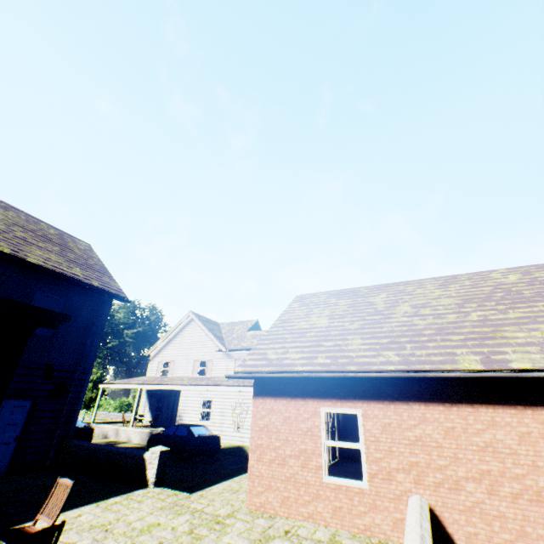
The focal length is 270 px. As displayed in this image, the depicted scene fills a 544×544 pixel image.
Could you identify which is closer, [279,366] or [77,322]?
[279,366]

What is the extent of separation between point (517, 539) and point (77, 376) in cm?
1409

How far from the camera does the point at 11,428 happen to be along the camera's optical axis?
9031 mm

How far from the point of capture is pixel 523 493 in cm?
510

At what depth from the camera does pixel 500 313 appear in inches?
310

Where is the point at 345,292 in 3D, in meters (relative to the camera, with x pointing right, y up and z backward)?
(3.54, -1.00, -13.10)

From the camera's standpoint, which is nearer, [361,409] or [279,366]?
[361,409]

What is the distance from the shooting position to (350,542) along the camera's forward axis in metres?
5.46

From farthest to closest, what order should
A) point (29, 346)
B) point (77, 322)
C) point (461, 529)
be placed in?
point (77, 322), point (29, 346), point (461, 529)

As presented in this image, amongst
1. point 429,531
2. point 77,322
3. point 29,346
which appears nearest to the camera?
point 429,531

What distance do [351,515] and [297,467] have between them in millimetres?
1488

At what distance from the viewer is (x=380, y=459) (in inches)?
245

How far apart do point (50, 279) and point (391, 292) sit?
14161 millimetres

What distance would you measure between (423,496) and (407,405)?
172cm

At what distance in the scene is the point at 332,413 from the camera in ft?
49.5

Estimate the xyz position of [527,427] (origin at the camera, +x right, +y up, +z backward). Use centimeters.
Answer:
(509, -311, -542)

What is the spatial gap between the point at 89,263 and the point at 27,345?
217 inches

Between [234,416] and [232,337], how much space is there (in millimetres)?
11197

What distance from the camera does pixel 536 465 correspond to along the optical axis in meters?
5.16

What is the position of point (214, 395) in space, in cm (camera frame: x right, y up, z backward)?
(-419, -902, -1984)

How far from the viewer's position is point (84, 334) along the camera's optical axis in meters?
12.0

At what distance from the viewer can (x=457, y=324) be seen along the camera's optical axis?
787cm

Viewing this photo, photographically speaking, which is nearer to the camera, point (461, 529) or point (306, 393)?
point (461, 529)
